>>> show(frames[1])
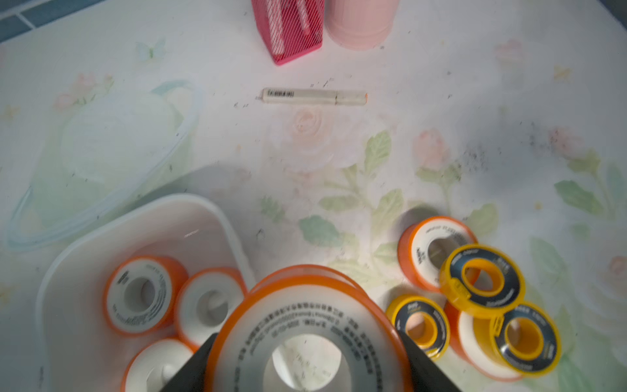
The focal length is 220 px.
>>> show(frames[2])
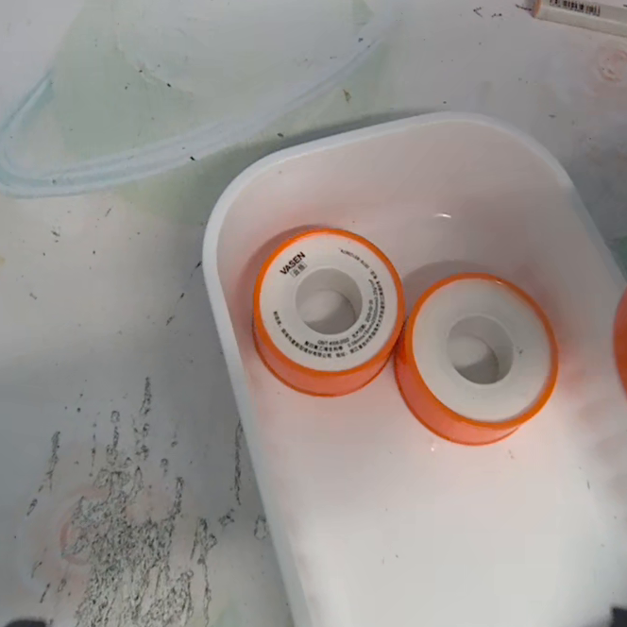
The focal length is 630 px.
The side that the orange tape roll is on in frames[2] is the right.
